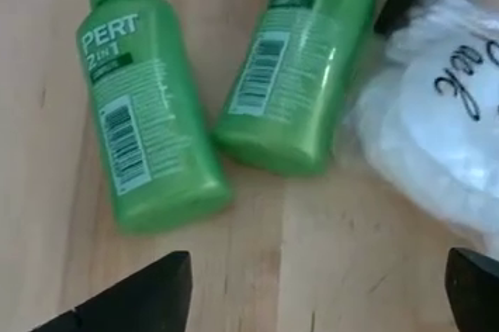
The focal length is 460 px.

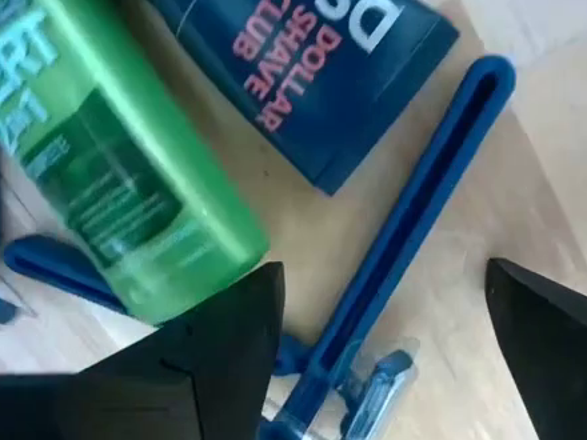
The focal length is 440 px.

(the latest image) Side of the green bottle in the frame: left.
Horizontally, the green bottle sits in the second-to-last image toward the left.
